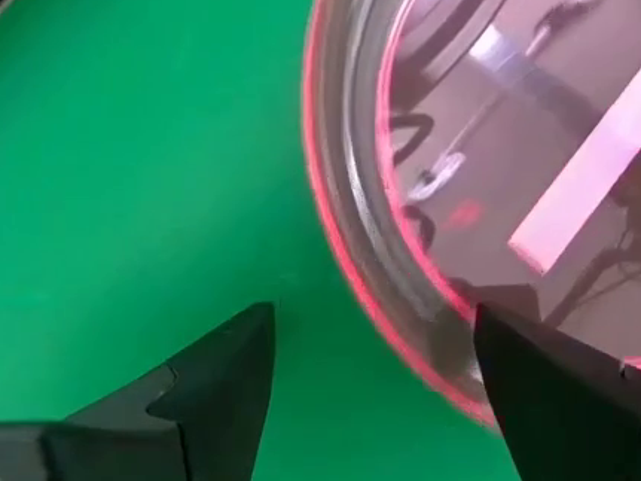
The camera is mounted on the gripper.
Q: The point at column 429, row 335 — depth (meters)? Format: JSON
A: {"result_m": 0.111}
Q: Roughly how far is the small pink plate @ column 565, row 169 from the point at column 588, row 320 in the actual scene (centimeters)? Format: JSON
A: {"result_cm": 3.8}
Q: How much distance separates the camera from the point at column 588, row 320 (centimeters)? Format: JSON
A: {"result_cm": 11.7}
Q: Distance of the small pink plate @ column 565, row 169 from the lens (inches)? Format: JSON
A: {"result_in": 4.5}
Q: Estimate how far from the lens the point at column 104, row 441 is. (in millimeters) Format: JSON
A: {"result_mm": 41}
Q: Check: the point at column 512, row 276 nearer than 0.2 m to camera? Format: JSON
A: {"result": true}
